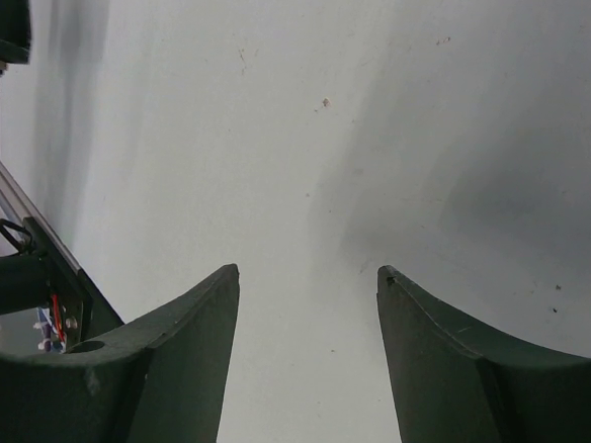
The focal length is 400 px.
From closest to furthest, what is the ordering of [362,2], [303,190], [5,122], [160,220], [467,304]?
[467,304], [362,2], [303,190], [160,220], [5,122]

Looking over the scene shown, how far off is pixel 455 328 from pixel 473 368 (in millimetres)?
23

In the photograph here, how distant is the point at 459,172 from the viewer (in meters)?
0.155

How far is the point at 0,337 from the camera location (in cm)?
63.2

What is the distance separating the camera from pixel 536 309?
14.0cm

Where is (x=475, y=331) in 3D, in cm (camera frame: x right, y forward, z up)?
(3.8, 8.2, -2.3)

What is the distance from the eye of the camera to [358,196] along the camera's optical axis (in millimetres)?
188

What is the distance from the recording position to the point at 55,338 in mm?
471

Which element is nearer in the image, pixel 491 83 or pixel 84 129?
pixel 491 83

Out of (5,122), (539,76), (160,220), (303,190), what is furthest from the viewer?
(5,122)

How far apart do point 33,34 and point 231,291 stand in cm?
48.9

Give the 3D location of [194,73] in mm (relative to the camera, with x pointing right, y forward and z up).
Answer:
(-67, 265, 98)

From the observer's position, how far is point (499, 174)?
145 millimetres

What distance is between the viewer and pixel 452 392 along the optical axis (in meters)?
0.070

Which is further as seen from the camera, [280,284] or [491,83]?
[280,284]

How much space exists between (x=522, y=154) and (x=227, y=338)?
0.122 meters

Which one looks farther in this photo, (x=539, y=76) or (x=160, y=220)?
(x=160, y=220)

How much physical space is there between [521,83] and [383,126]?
0.057 metres

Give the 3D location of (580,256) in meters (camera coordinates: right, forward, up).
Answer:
(0.097, 0.129, -0.012)

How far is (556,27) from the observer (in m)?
0.129

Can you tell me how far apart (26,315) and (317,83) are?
0.586m

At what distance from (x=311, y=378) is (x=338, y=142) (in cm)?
12.9

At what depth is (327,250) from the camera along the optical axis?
0.203 meters
